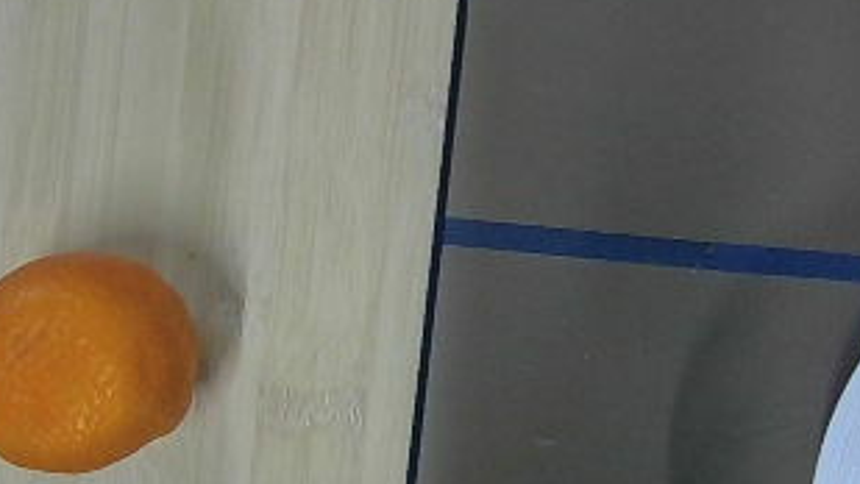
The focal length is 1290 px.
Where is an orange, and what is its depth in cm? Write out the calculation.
Pixel: (82, 351)
Opposite edges: (80, 254), (80, 471)
Apparent span = 471 - 254 = 217 px
Real span: about 7.3 cm
Depth = focal length * real span / apparent span = 1290 * 7.3 / 217 = 43.4 cm
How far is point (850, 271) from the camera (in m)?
0.469
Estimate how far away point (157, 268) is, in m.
0.462
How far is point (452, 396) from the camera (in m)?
0.473
